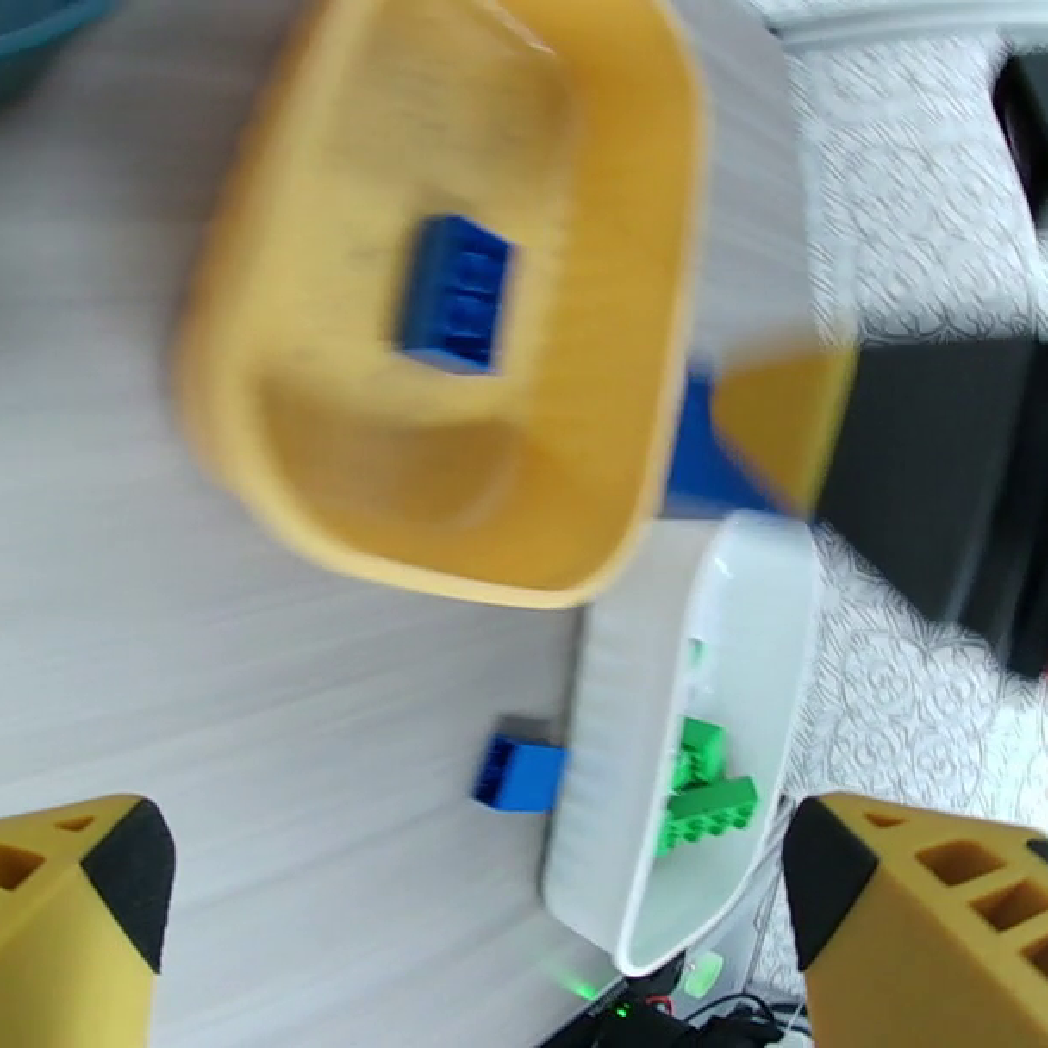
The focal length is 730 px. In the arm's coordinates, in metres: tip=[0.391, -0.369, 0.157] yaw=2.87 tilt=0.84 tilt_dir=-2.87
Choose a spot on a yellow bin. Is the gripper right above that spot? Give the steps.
Yellow bin: pixel (545, 121)
Spot straight below the gripper: (116, 653)
Error right in the image ≈ 0.170 m
Error up in the image ≈ 0.203 m
Image right, in the arm's axes = (cos(yaw), sin(yaw)) = (cos(2.87), sin(2.87)) = (-0.963, 0.268)
Image up, in the arm's axes = (-sin(yaw), cos(yaw)) = (-0.268, -0.963)
Move = error right × image right + error up × image up = 0.170 × (-0.963, 0.268) + 0.203 × (-0.268, -0.963) = (-0.218, -0.150) m
New position = tip + move = (0.391, -0.369) + (-0.218, -0.150) = (0.173, -0.519) m
Length of the move = √((-0.218)² + (-0.150)²) = 0.265 m
Lined up (within 0.02 m)? 0.265 ≥ 0.02, so no
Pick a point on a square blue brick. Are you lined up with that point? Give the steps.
Square blue brick: pixel (521, 773)
Spot straight below the gripper: (116, 653)
Error right in the image ≈ 0.162 m
Error up in the image ≈ -0.078 m
Image right, in the arm's axes = (cos(yaw), sin(yaw)) = (cos(2.87), sin(2.87)) = (-0.963, 0.268)
Image up, in the arm's axes = (-sin(yaw), cos(yaw)) = (-0.268, -0.963)
Move = error right × image right + error up × image up = 0.162 × (-0.963, 0.268) + (-0.078) × (-0.268, -0.963) = (-0.135, 0.119) m
New position = tip + move = (0.391, -0.369) + (-0.135, 0.119) = (0.256, -0.250) m
Length of the move = √((-0.135)² + 0.119²) = 0.180 m
Lined up (within 0.02 m)? 0.180 ≥ 0.02, so no
